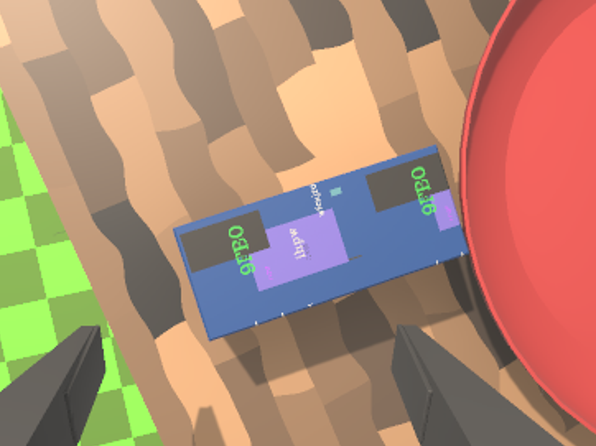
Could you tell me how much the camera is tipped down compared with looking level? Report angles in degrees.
81
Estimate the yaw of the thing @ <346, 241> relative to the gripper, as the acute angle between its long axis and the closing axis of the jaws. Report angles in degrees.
18
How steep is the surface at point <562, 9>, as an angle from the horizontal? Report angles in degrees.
23
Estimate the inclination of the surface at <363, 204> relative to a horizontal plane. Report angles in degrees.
0
